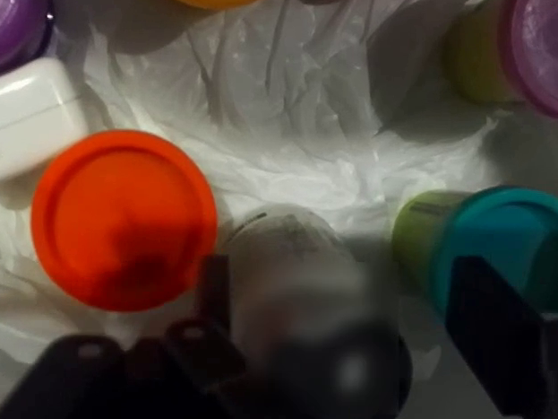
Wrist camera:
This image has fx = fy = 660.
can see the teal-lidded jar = Yes.
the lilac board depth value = Can't see any lilac board.
